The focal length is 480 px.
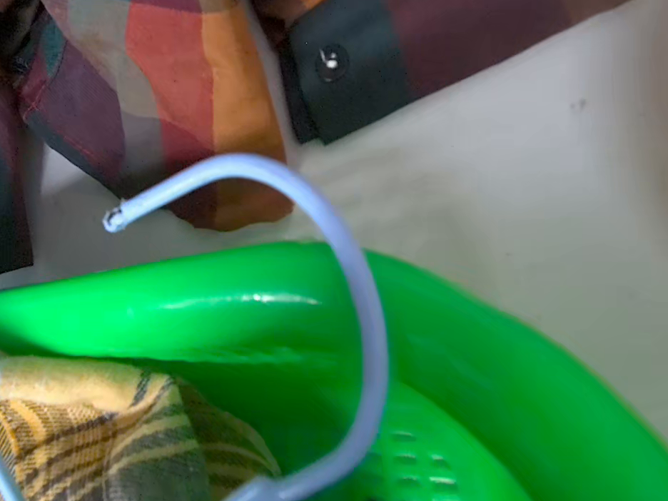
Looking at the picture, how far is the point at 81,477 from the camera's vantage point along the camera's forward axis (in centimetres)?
11.6

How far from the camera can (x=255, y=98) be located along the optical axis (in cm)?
16.3

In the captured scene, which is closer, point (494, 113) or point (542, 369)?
point (542, 369)

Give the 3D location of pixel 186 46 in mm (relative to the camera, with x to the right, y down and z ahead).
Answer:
(-49, -63, 151)

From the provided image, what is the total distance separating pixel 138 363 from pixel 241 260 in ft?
0.15

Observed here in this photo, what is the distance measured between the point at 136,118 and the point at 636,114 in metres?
0.17

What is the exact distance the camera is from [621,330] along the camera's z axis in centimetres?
15.5

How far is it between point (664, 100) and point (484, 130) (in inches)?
1.74

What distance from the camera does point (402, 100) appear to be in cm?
18.2

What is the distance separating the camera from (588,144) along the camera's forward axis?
16.3 centimetres

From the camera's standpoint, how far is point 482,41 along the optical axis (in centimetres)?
17.3

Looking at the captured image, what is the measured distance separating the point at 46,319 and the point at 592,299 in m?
0.15

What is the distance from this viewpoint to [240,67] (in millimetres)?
154

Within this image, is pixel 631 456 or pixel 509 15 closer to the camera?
pixel 631 456

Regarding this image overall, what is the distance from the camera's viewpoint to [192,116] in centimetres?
16.9

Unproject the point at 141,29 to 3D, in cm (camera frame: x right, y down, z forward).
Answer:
(-6.6, -7.2, 15.5)

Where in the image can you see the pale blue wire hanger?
[363, 302]
